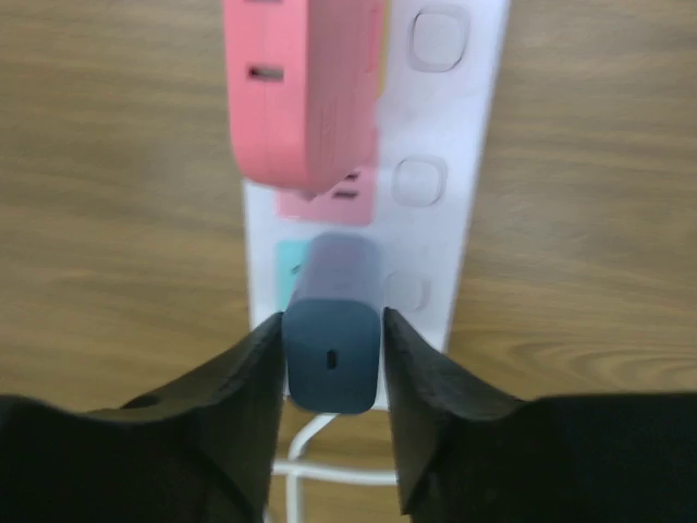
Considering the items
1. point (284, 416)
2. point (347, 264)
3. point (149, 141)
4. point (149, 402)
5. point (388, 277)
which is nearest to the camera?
point (149, 402)

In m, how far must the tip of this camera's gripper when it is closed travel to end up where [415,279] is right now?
0.03

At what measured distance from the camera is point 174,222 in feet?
0.63

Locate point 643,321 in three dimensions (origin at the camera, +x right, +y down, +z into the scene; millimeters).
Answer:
(133, 26, 194)

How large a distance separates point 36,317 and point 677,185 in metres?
0.30

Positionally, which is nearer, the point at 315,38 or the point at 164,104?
the point at 315,38

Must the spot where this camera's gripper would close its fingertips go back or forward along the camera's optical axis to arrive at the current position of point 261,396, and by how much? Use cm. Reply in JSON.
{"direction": "back", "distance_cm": 4.9}

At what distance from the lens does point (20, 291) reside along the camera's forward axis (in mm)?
216

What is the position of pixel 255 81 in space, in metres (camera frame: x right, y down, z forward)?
(-0.017, -0.034, 0.078)

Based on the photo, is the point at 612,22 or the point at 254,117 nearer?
the point at 254,117

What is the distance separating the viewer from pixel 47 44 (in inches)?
6.36

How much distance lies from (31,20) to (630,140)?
22.8 centimetres

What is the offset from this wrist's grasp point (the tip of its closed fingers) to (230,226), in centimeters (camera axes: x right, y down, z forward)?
(-4.8, -3.6, 4.1)

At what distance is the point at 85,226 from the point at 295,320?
0.456 ft

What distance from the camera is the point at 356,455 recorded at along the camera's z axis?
0.25 meters

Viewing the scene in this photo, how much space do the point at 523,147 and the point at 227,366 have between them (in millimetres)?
134

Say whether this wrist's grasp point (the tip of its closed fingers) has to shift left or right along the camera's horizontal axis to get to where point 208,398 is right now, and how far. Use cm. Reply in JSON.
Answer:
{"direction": "left", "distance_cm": 2.0}

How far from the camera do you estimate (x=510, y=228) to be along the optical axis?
0.18 metres

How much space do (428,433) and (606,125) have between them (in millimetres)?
147

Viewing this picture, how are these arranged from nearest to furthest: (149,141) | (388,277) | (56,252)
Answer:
(388,277) → (149,141) → (56,252)

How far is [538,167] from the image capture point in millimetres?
167

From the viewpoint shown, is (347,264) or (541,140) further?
(541,140)

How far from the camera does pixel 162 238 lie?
0.640 feet

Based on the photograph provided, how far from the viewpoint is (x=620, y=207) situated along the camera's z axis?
17.1 centimetres

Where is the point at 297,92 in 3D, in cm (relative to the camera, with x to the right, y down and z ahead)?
(-1.0, -3.1, 7.8)

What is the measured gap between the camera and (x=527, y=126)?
0.16m

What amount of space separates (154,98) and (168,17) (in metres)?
0.03
